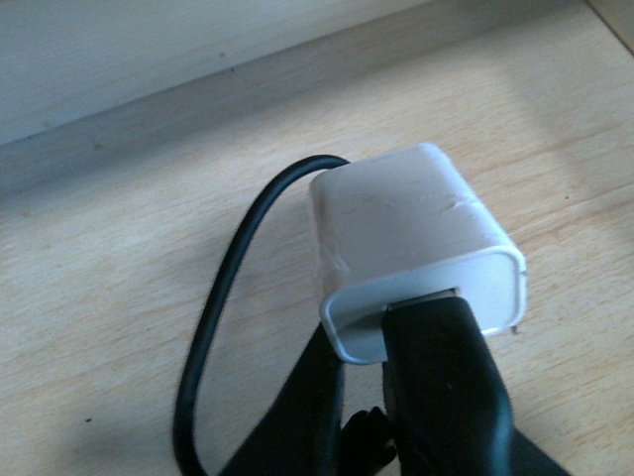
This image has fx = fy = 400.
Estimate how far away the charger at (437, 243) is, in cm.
7.7
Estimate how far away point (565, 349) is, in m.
0.157
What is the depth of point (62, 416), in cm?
15.3
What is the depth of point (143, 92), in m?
0.201
